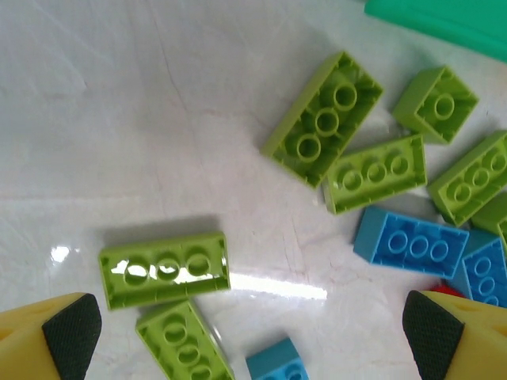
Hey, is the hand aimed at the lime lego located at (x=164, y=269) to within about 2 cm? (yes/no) No.
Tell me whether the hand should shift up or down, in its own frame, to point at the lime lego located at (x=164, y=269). down
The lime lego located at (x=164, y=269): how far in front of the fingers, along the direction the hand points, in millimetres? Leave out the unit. 64
